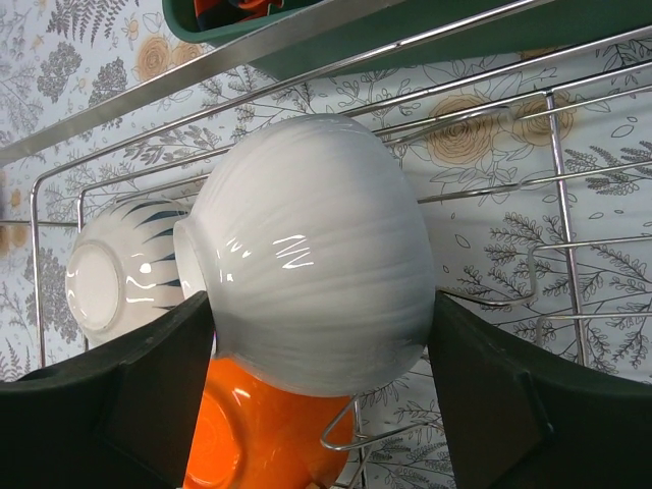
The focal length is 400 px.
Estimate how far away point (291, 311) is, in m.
0.12
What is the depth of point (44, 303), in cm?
40.1
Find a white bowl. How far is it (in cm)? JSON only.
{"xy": [316, 266], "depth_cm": 11.9}
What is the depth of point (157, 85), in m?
0.17
